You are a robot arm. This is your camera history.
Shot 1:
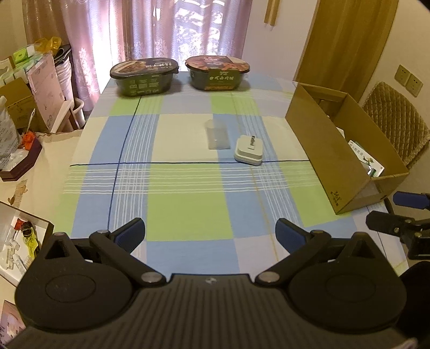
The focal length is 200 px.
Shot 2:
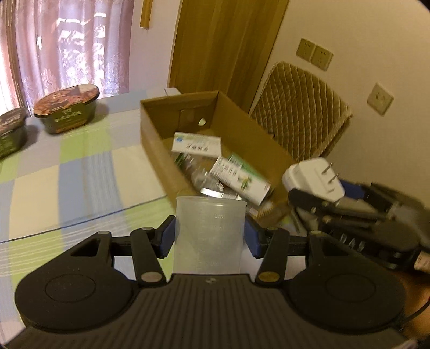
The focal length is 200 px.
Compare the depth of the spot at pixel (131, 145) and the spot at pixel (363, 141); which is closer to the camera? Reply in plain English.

When the spot at pixel (131, 145) and the spot at pixel (363, 141) are compared by distance to the camera, the closer is the spot at pixel (131, 145).

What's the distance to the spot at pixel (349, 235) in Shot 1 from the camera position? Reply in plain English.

The camera is separated from the spot at pixel (349, 235) in Shot 1 by 13.6 inches.

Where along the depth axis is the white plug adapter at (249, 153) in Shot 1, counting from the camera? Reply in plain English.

Seen from the camera, the white plug adapter at (249, 153) in Shot 1 lies at a depth of 16.8 inches.

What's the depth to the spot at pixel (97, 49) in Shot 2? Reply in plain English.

The spot at pixel (97, 49) in Shot 2 has a depth from the camera of 41.7 inches.

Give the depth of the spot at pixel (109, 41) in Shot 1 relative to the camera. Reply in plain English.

By my estimate, the spot at pixel (109, 41) in Shot 1 is 44.0 inches from the camera.

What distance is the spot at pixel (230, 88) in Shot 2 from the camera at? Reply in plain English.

The spot at pixel (230, 88) in Shot 2 lies at roughly 35.4 inches from the camera.

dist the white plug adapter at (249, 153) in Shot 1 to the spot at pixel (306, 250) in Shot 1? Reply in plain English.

The vector from the white plug adapter at (249, 153) in Shot 1 to the spot at pixel (306, 250) in Shot 1 has a length of 14.2 inches.

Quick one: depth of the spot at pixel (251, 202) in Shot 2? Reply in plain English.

The distance between the lens and the spot at pixel (251, 202) in Shot 2 is 14.3 inches.

